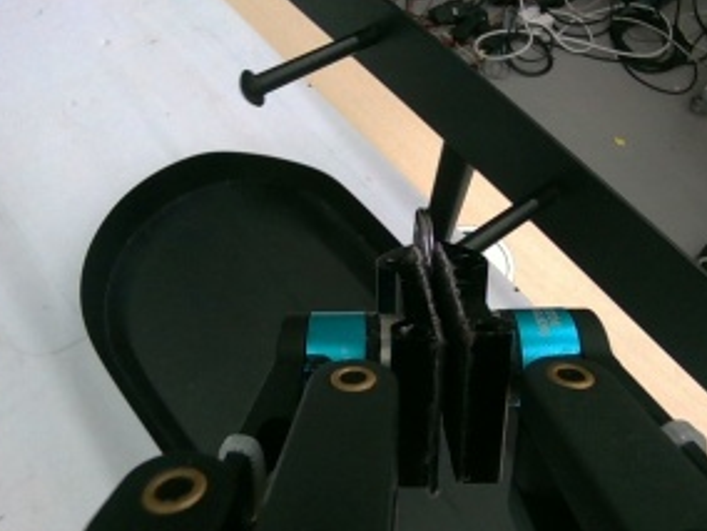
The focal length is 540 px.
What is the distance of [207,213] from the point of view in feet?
1.085

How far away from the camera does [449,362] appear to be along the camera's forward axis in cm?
8.6

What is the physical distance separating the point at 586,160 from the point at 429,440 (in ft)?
4.382

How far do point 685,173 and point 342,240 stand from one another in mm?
1246

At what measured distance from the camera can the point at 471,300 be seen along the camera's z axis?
0.090m

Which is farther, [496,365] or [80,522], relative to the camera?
[80,522]

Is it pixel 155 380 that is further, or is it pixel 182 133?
pixel 182 133

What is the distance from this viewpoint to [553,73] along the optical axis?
138.0 cm

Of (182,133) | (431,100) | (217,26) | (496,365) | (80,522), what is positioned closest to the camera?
(496,365)

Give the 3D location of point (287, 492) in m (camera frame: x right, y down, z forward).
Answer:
(-0.006, 0.022, 0.053)

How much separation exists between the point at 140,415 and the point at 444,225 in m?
0.171

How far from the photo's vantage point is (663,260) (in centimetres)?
11.6

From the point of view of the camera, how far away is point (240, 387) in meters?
0.286

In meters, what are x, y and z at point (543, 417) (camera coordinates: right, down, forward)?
(0.023, 0.019, 0.065)

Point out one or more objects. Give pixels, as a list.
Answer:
- black rack bar [566,148]
- small metal ring [421,230]

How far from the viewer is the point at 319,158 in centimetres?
35.6

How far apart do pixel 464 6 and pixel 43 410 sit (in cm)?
145.2

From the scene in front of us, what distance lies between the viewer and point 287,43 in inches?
16.30
